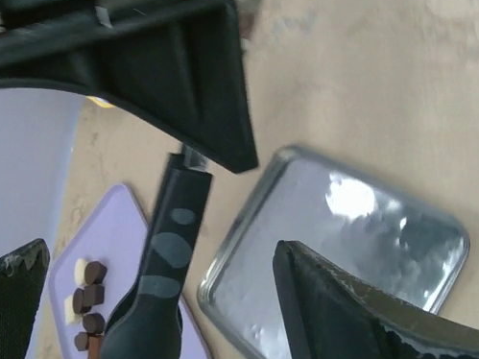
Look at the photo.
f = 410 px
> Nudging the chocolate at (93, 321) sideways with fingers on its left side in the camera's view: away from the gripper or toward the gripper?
toward the gripper
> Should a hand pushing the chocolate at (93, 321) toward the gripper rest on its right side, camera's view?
no
